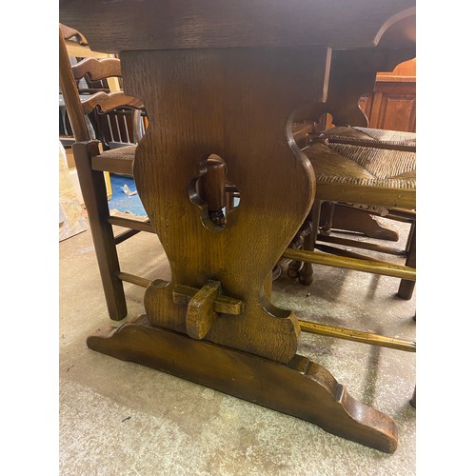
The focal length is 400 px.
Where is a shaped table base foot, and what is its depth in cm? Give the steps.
Position in the image: (252, 381)
Endpoints: (98, 332), (395, 429)
Size in the image = sqrt((395 - 98)**2 + (429 - 332)**2) = 312 px
Physical size ~ 66.0 cm
Depth = focal length * physical size / size in the image = 400 * 66.0 / 312 = 84.6 cm
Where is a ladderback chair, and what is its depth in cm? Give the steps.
Position in the image: (99, 165)
Endpoints: (79, 33), (122, 316)
Size in the image = sqrt((122 - 79)**2 + (316 - 33)**2) = 286 px
Physical size ~ 69.1 cm
Depth = focal length * physical size / size in the image = 400 * 69.1 / 286 = 96.6 cm
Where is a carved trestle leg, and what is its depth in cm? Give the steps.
Position in the image: (239, 247)
Endpoints: (205, 52), (256, 401)
Size in the image = sqrt((256 - 205)**2 + (401 - 52)**2) = 353 px
Physical size ~ 66.5 cm
Depth = focal length * physical size / size in the image = 400 * 66.5 / 353 = 75.4 cm
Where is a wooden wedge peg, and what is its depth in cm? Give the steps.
Position in the image: (217, 303)
Endpoints: (173, 291), (244, 309)
Size in the image = sqrt((244 - 173)**2 + (309 - 291)**2) = 73 px
Physical size ~ 14.2 cm
Depth = focal length * physical size / size in the image = 400 * 14.2 / 73 = 77.8 cm
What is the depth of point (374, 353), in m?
1.025
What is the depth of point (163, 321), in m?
0.903
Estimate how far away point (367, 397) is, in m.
0.905
